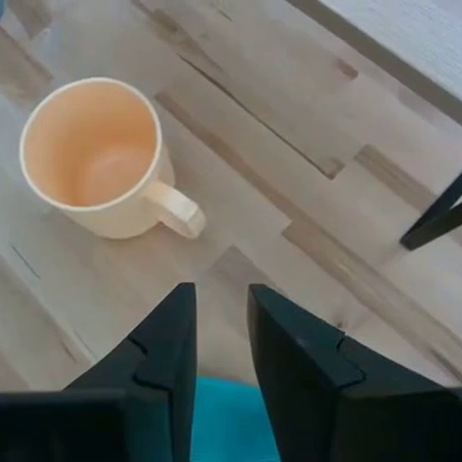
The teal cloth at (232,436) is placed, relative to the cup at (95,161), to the right in this shot.
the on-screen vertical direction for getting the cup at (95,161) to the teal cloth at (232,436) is down
